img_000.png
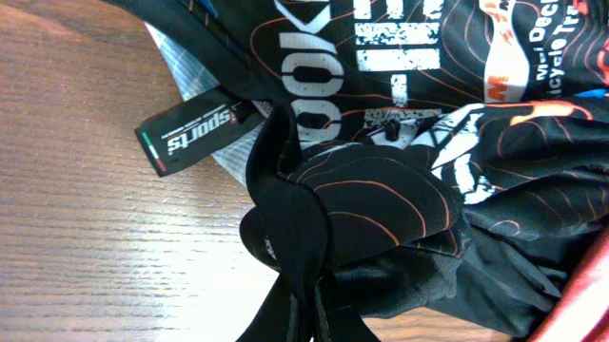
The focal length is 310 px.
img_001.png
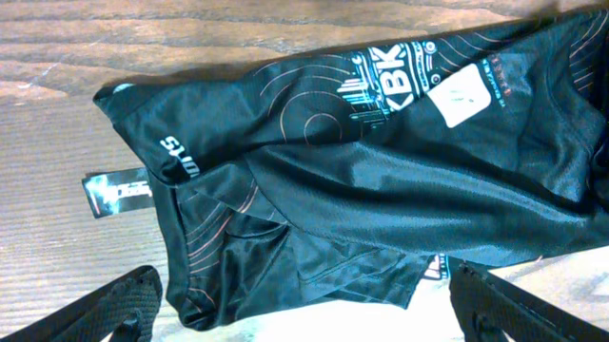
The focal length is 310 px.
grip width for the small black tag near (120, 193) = 3.1 cm
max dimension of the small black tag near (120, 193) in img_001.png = 4.5 cm
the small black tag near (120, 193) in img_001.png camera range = 21.9 cm
